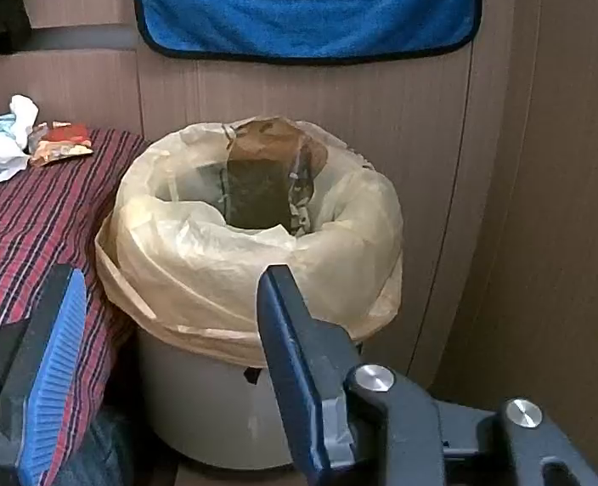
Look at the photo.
(1) Is point (186, 236) nearer to the point the photo was taken from than point (243, 59)?
1) Yes 2) No
Solution: 1)
(2) Would you say point (355, 366) or point (1, 462) is farther from the camera?
1) point (1, 462) 2) point (355, 366)
Solution: 2)
(3) Let me know whether point (427, 8) is farther from the camera than 70 cm.
1) No 2) Yes
Solution: 1)
(4) camera to point (44, 59) distance pls
1) 32.9 cm 2) 49.6 cm
Solution: 2)
(5) camera to point (186, 7) distance pls
1) 92.4 cm 2) 46.2 cm 3) 11.5 cm 4) 23.1 cm
Solution: 2)
